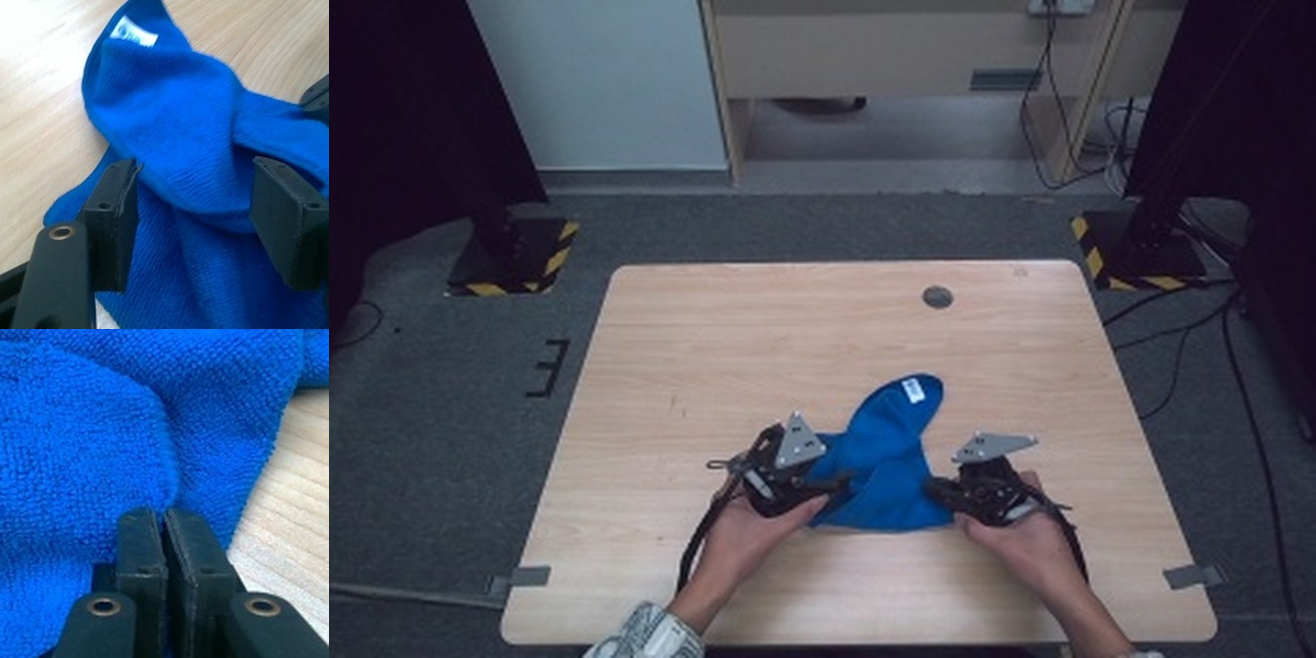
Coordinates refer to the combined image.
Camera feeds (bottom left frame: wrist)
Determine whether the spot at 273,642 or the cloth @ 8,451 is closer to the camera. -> the spot at 273,642
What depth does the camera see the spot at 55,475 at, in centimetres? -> approximately 10 centimetres
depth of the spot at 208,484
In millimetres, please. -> approximately 106 millimetres
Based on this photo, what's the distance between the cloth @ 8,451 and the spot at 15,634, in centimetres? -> approximately 4 centimetres
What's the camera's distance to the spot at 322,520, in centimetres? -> approximately 12 centimetres
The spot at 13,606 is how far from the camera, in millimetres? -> approximately 93 millimetres
